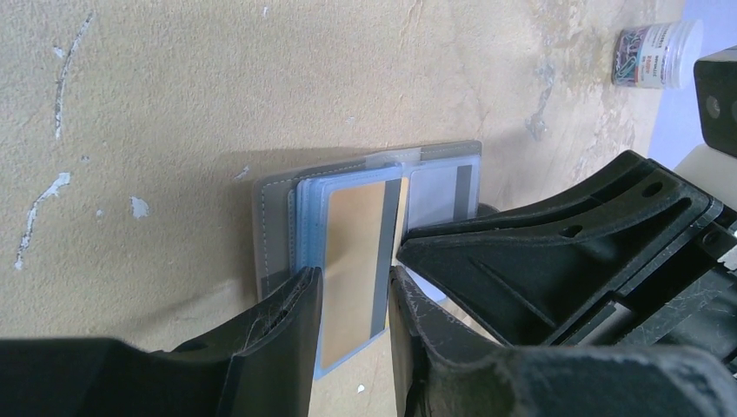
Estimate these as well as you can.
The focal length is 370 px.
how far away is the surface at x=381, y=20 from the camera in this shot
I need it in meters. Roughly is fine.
0.17 meters
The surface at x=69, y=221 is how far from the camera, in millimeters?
111 millimeters
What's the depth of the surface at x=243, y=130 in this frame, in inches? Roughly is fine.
5 inches
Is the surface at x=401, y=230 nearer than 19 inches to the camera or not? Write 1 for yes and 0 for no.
1
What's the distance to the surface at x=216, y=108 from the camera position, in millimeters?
131 millimeters
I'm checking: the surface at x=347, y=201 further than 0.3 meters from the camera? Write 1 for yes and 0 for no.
0
